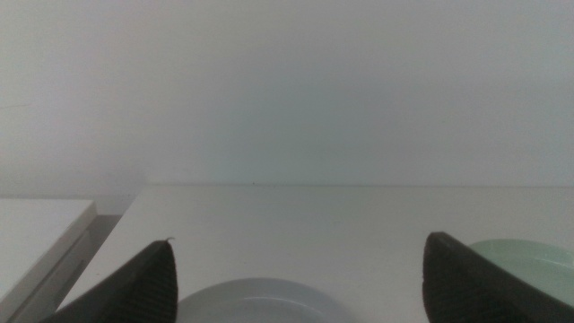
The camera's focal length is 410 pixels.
From where the picture was taken, the surface at (326, 288) is about 42 centimeters away.
The distance from the camera to the surface at (534, 155) is 64 centimeters.
The surface at (403, 91) is at a depth of 60 centimeters.
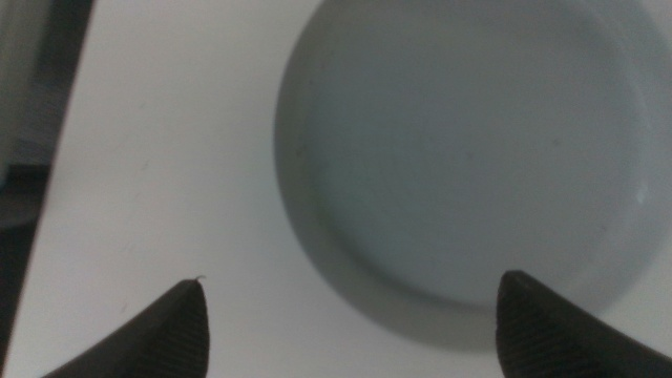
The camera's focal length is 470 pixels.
From where the picture was taken, the surface at (223, 106) is about 22 centimeters away.
The distance from the camera to the surface at (267, 169) is 22 centimeters.
The surface at (312, 137) is at a depth of 22 centimeters.
